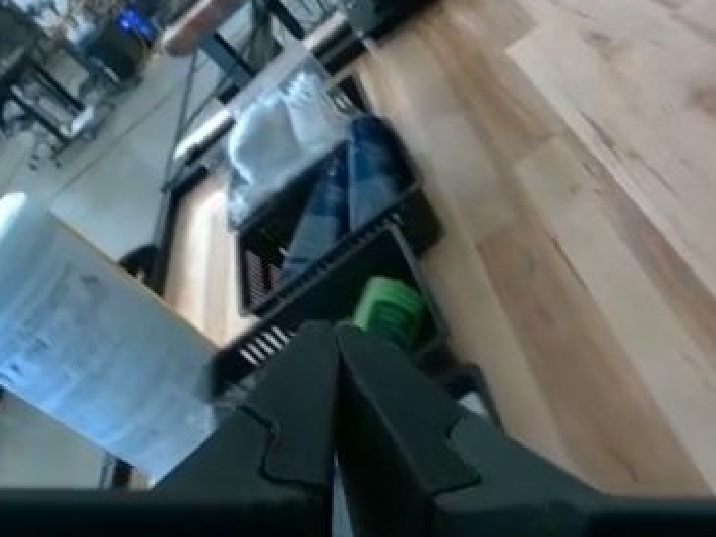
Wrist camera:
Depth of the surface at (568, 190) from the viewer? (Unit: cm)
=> Approximately 41.3 centimeters.
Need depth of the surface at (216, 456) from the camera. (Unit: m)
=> Somewhere near 0.063 meters.
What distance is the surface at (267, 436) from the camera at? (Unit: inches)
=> Looks like 2.6 inches.
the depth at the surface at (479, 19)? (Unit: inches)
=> 24.6 inches, roughly.
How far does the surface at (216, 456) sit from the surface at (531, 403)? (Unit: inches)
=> Just about 11.6 inches.
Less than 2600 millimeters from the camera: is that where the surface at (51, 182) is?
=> no
